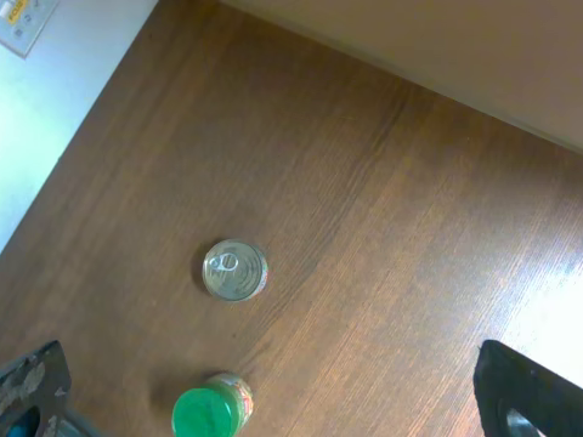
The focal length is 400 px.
**To be placed on the can at (233, 262), does the green-lidded jar at (214, 407) have to go down or up in the frame?**
Up

**Check this for me: is the can at (233, 262) narrower than 1.3 in? Write 1 for yes and 0 for no.**
0

